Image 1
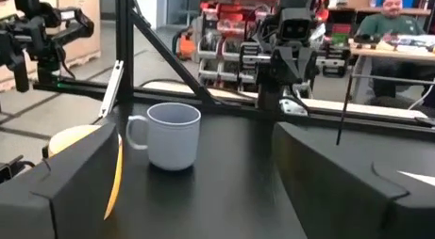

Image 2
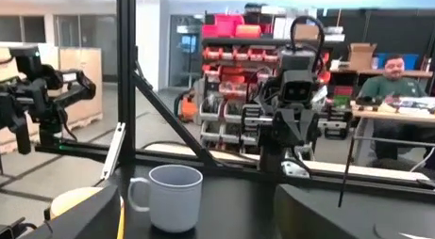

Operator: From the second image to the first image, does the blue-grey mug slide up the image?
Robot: yes
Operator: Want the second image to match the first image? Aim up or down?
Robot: down
